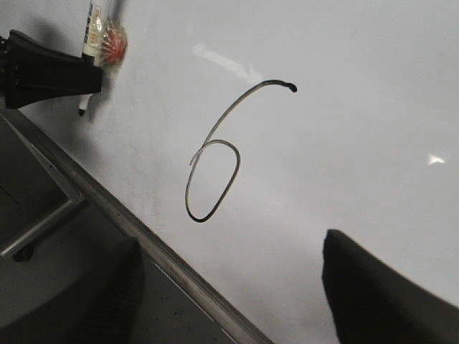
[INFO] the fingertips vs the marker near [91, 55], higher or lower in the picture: Lower
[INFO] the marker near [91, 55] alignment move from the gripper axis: Left: 12 cm, then up: 5 cm
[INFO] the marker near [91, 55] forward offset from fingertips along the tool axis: 22 cm
